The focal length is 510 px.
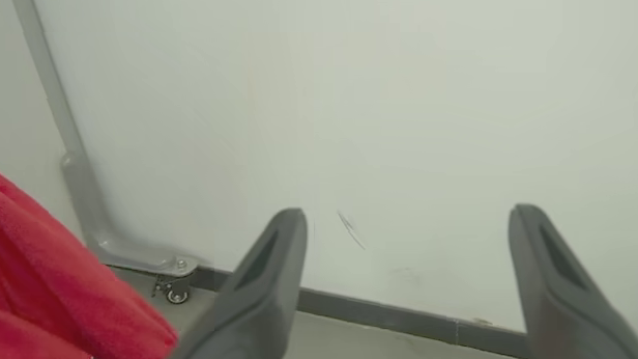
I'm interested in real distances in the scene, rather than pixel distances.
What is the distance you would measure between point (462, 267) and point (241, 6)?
0.44 m

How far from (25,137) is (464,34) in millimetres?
672

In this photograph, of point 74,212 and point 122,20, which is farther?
point 74,212

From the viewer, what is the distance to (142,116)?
842mm

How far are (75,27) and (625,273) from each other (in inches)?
32.67

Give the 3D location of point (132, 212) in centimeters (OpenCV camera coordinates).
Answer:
(-32.1, 5.9, 95.5)

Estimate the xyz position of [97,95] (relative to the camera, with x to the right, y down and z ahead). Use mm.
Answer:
(-334, -126, 868)

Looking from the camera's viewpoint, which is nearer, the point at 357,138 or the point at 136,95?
the point at 357,138

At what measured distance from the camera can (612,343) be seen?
7.1 cm

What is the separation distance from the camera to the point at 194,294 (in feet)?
3.07

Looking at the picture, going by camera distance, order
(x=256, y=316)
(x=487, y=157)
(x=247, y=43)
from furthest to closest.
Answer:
(x=247, y=43) → (x=487, y=157) → (x=256, y=316)

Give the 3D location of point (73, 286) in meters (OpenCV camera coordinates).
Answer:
(-0.122, 0.055, 0.273)

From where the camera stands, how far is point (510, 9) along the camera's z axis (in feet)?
1.73

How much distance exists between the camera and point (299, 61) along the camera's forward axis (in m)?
0.67

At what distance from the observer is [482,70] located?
0.56 m

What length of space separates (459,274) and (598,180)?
22.6cm

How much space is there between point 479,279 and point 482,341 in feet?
0.37

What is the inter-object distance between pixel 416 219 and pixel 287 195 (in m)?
0.20

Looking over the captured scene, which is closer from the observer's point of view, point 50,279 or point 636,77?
point 50,279

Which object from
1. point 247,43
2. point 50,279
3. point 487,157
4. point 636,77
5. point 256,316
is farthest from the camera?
point 247,43

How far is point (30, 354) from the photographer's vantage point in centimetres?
25.7

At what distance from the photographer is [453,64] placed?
0.58 m

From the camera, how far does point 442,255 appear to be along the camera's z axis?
0.69m
